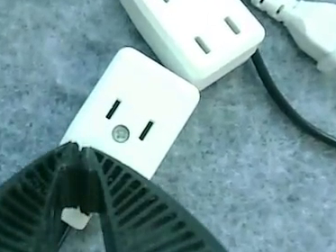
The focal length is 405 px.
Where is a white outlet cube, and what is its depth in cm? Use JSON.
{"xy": [129, 109], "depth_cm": 11.5}
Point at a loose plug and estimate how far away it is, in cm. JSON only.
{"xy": [320, 32], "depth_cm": 14.1}
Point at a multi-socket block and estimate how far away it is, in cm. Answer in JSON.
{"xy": [189, 11], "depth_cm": 12.8}
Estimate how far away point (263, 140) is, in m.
0.142
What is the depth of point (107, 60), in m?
0.142
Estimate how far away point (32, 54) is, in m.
0.140
